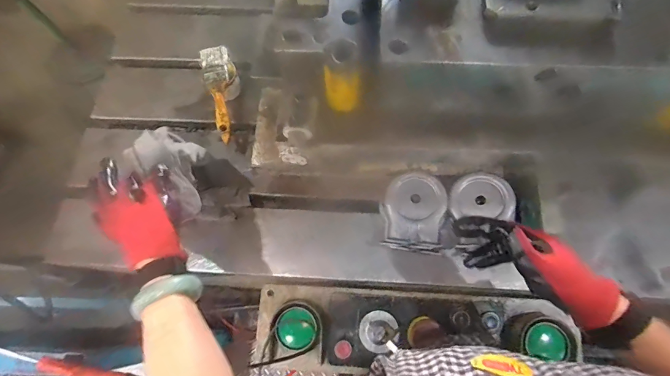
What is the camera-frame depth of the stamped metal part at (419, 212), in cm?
57.2
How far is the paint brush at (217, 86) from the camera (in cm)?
65.2
